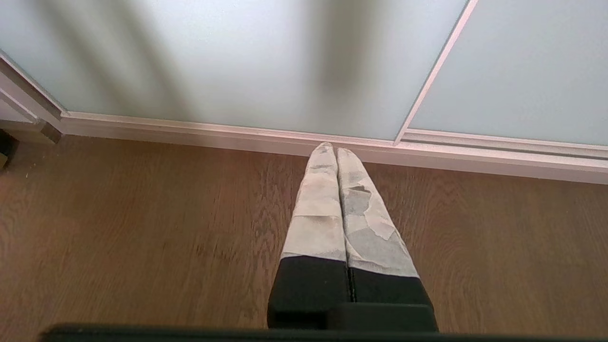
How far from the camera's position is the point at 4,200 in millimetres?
700

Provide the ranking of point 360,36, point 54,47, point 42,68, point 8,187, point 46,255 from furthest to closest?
point 8,187 > point 46,255 > point 42,68 > point 54,47 > point 360,36

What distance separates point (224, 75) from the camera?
571mm

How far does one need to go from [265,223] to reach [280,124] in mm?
230

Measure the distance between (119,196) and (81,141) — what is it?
200 mm

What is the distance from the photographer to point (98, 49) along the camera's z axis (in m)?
0.537

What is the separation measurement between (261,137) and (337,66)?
28.8 cm

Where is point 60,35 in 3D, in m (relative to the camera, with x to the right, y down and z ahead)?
(-0.418, -0.235, 0.513)

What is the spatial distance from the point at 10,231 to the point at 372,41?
2.808 feet

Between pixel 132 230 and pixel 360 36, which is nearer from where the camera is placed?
pixel 360 36

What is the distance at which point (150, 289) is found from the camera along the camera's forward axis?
0.633 meters

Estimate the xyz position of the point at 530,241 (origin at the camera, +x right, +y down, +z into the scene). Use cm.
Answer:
(53.6, 16.3, 71.4)

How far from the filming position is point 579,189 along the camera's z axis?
0.778 metres

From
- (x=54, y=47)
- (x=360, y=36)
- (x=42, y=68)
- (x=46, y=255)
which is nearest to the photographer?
(x=360, y=36)

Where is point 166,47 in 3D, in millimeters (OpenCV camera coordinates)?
(-237, -215, 518)

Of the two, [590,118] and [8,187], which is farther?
[8,187]

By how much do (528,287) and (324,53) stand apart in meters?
0.673

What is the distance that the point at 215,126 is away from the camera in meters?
0.732

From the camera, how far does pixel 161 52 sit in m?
0.528

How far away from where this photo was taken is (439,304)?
2.118 feet

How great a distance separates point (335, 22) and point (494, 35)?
0.763 feet

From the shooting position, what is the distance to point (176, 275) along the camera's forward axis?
647 millimetres

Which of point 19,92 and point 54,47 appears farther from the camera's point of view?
point 19,92
